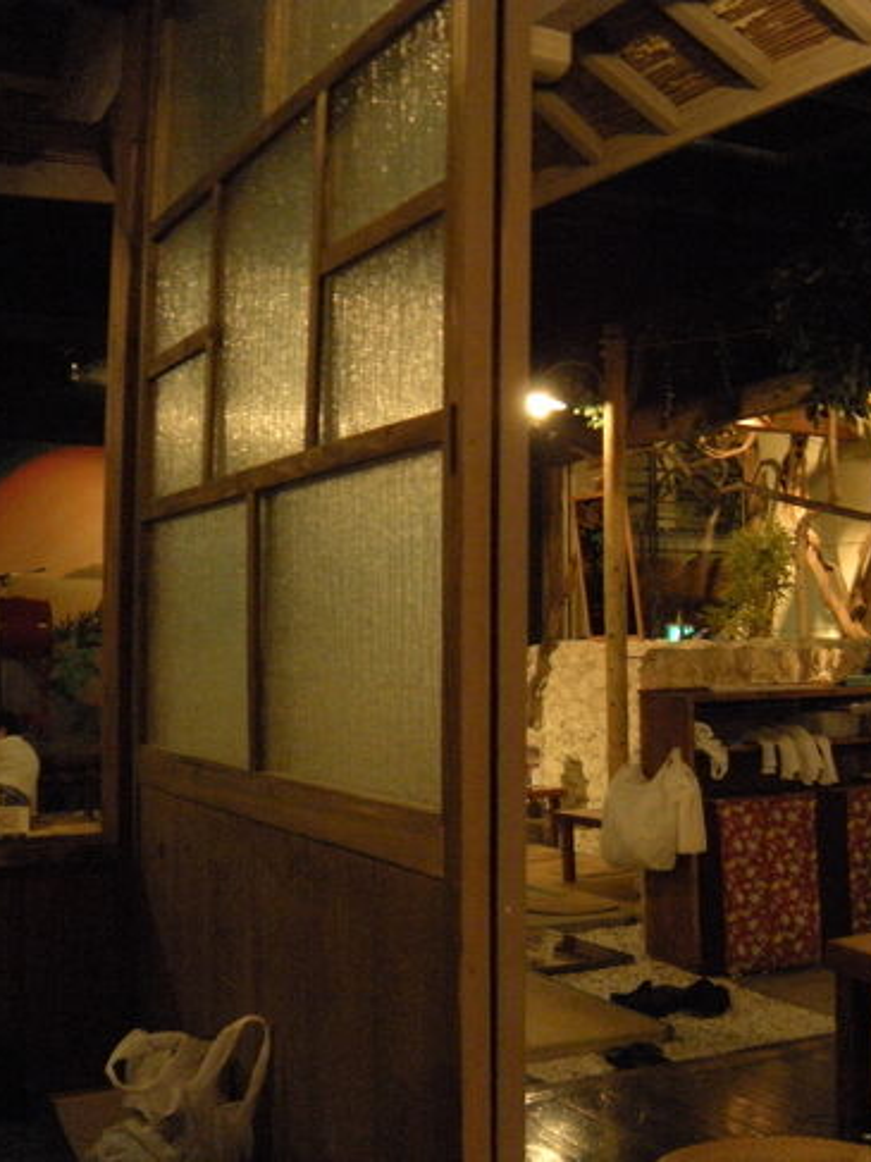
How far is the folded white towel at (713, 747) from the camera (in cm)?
530.0
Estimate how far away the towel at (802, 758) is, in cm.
550.0
